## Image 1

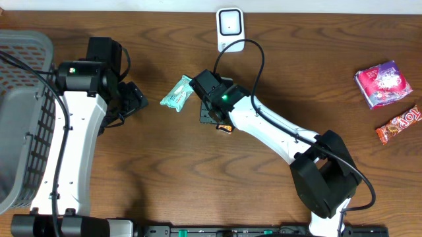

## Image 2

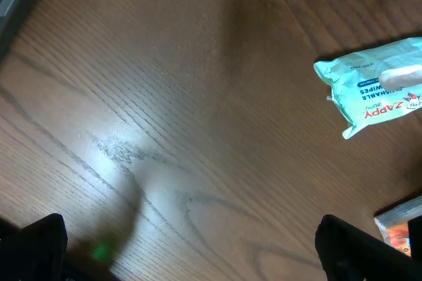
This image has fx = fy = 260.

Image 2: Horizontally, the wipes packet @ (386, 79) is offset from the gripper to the right.
